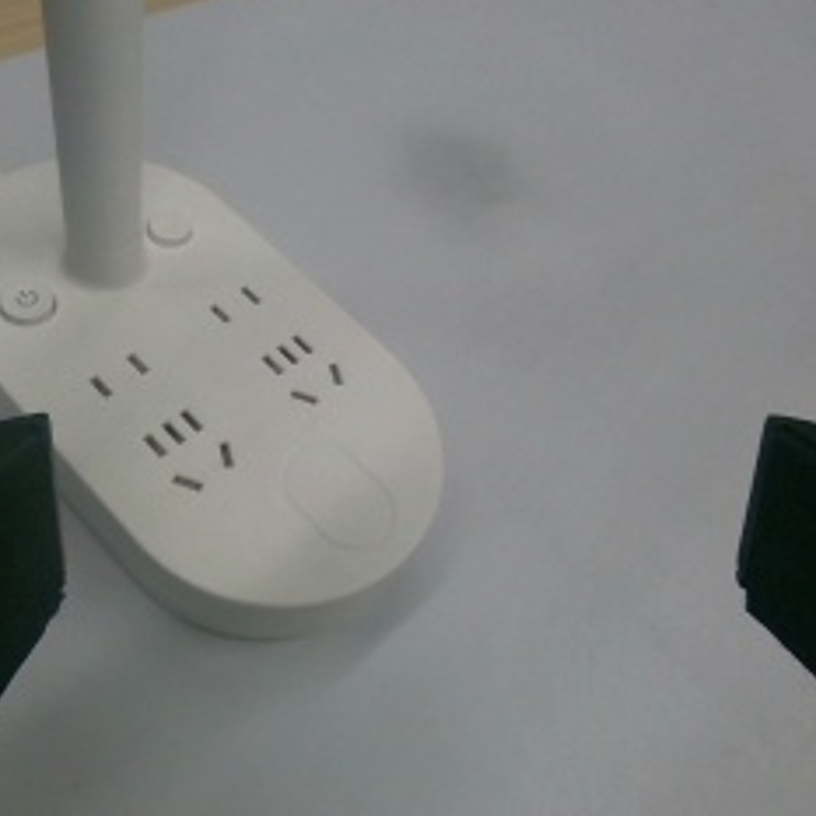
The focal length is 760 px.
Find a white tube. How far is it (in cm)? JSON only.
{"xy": [103, 190], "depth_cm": 20.1}
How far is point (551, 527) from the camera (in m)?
0.256
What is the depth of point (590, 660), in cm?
23.4
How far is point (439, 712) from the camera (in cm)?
21.6
